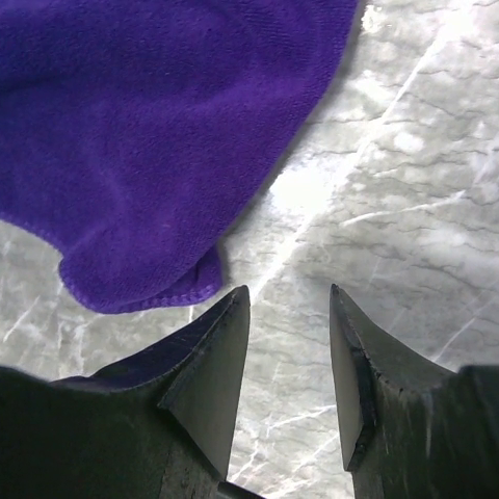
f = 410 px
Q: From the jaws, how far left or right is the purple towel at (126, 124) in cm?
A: Left by 6.7 cm
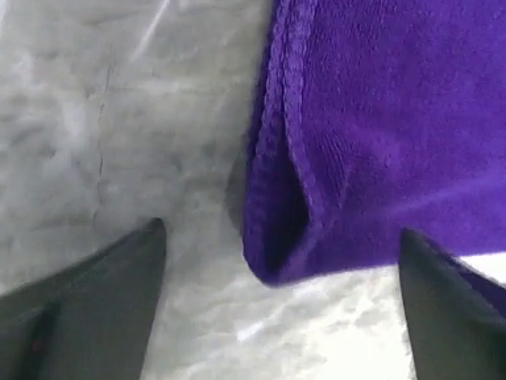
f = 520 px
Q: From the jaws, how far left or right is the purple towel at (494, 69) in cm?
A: Right by 7.1 cm
